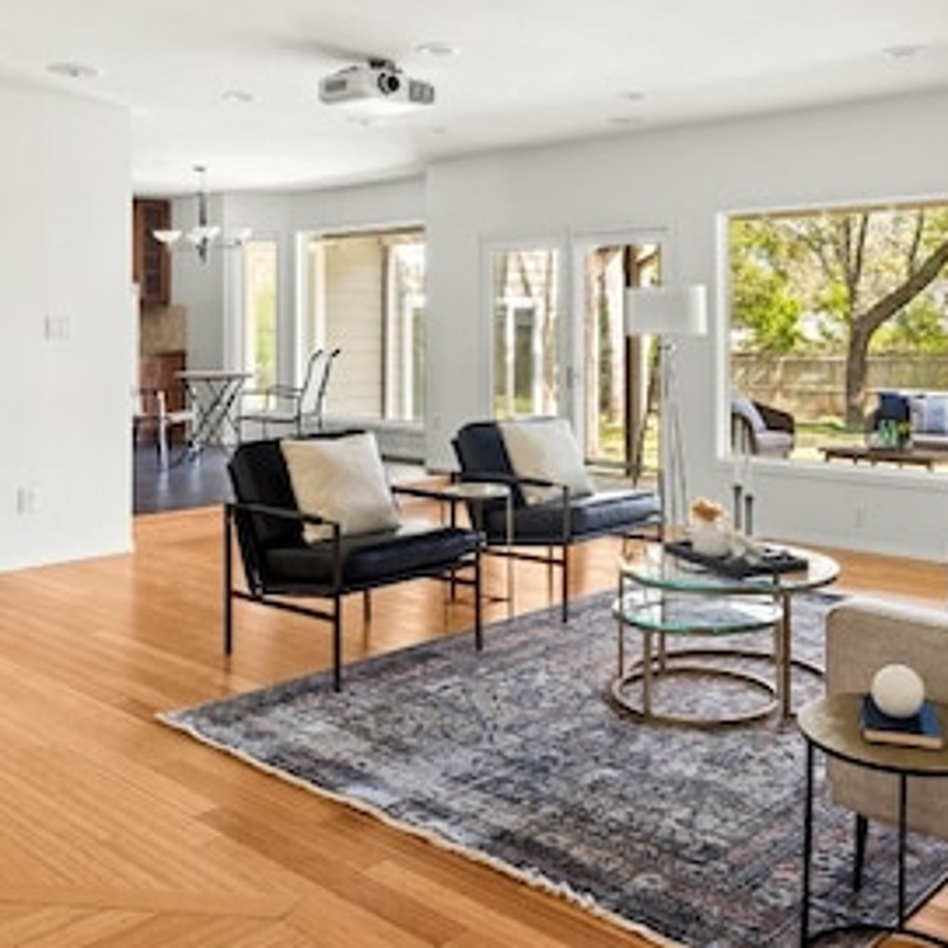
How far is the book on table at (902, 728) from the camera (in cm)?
233.2
